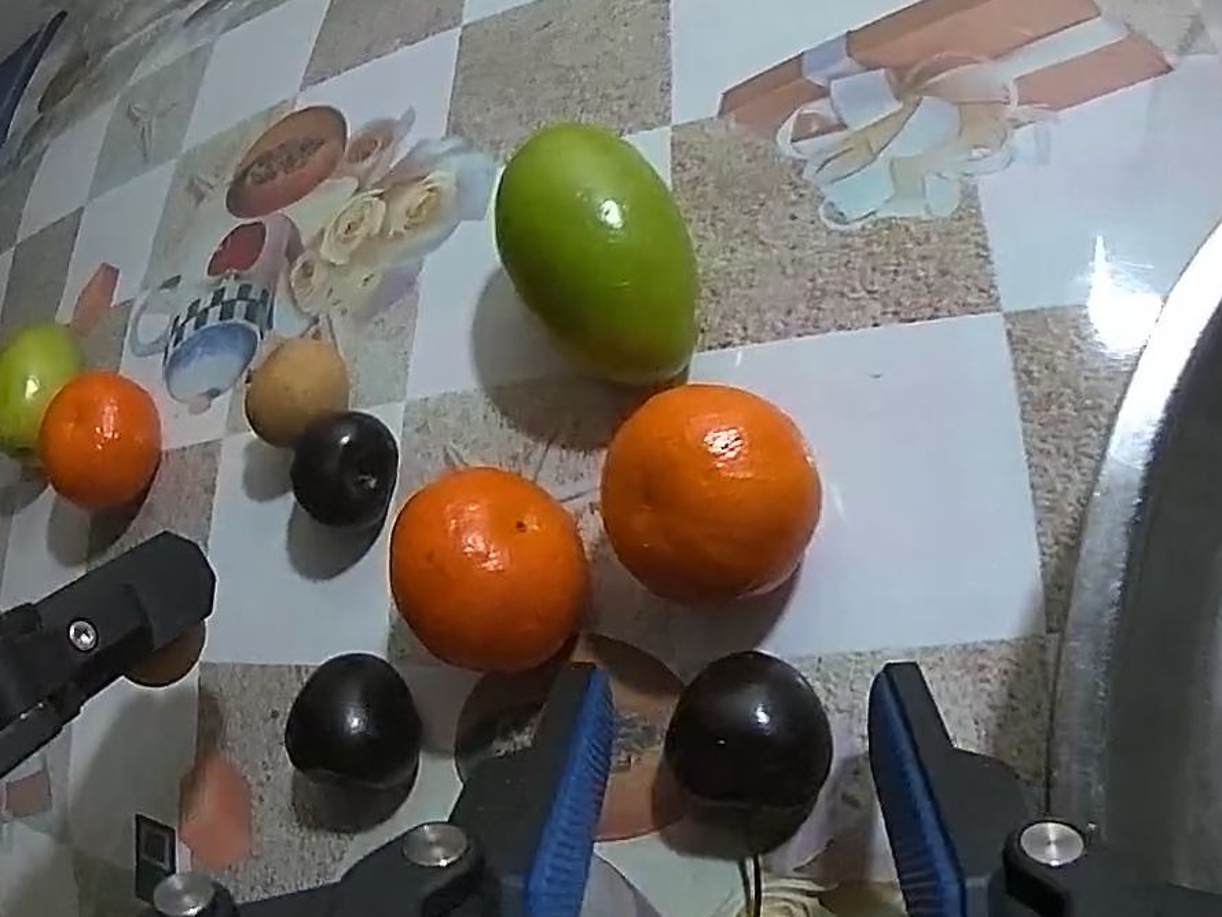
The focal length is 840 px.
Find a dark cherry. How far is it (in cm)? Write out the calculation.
Position in the image: (748, 737)
Endpoints: (677, 701), (819, 799)
Apparent size = sqrt((819 - 677)^2 + (799 - 701)^2) = 173 px
True size ≈ 2.9 cm
Distance from the camera = focal length * true size / apparent size = 840 * 2.9 / 173 = 14.1 cm
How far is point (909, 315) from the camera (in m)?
0.161
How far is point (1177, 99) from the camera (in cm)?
15.7
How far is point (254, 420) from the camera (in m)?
0.175
